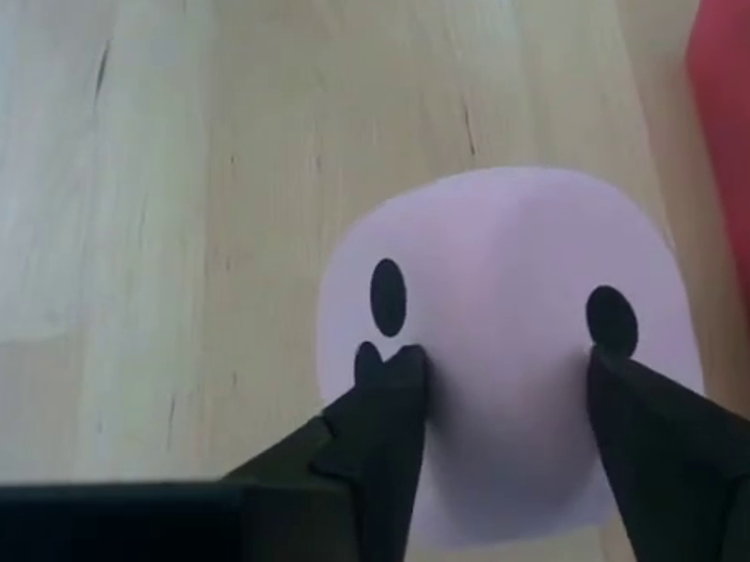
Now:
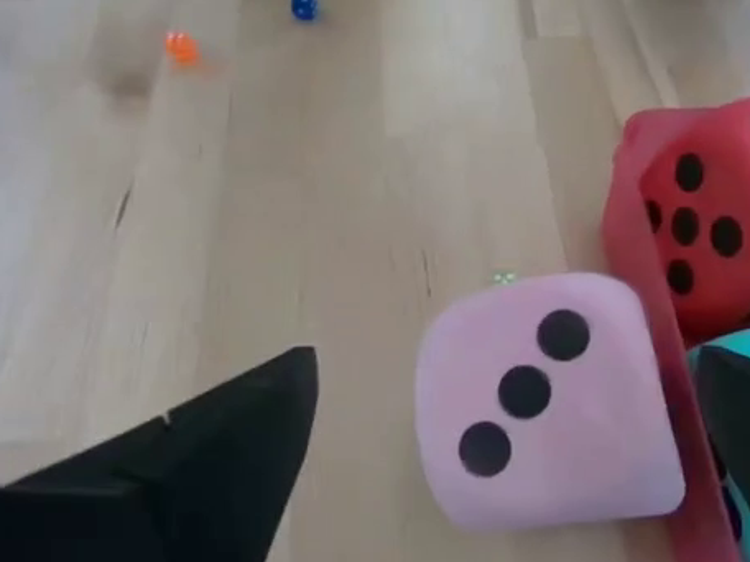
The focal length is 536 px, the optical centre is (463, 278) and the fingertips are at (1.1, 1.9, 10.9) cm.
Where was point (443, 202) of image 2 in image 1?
[484, 39]
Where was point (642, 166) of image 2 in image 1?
out of view
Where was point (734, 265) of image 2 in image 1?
out of view
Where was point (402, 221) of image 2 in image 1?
[434, 65]
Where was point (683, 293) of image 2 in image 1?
out of view
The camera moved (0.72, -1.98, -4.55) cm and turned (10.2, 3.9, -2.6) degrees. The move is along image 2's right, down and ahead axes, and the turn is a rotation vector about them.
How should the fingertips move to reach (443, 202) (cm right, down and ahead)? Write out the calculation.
In image 1: (484, 39)
Lens distortion: small
With the camera's turn undone = (484, 39) rotated by (-10.2, -3.9, 2.6) degrees = (455, 146)
Disparity in y = 146 − 202 = -56 px
Pixels from centre = 146 − 278 = -132 px
Depth = (focal length × move down − pixels from centre × move ahead) ÷ disparity = (536 × (-1.98) − (-132) × (-4.55)) ÷ (-56) = (-1061.28 − 600.6) ÷ (-56) = -1661.88 ÷ (-56) = 29.7 cm
Right of the camera = (x − centre x) × depth ÷ focal length = (443 − 463) × 29.7 ÷ 536 = -1.1 cm
Down from the camera = (y − centre y) × depth ÷ focal length = (202 − 278) × 29.7 ÷ 536 = -4.2 cm
Offset = (right, down, depth) − fingertips = (-1.1, -4.2, 29.7) − (1.1, 1.9, 10.9) = (-2.2, -6.1, 18.8) cm
Between the fingers? no
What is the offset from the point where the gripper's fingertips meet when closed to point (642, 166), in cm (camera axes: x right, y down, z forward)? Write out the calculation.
In image 1: out of view, so can't triangulate
Estimated depth ≈ 24.3 cm
Right of the camera = (x − centre x) × depth ÷ focal length = (642 − 463) × 24.3 ÷ 536 = 8.1 cm
Down from the camera = (y − centre y) × depth ÷ focal length = (166 − 278) × 24.3 ÷ 536 = -5.1 cm
Offset = (right, down, depth) − fingertips = (8.1, -5.1, 24.3) − (1.1, 1.9, 10.9) = (7.0, -7.0, 13.4) cm
Between the fingers? no
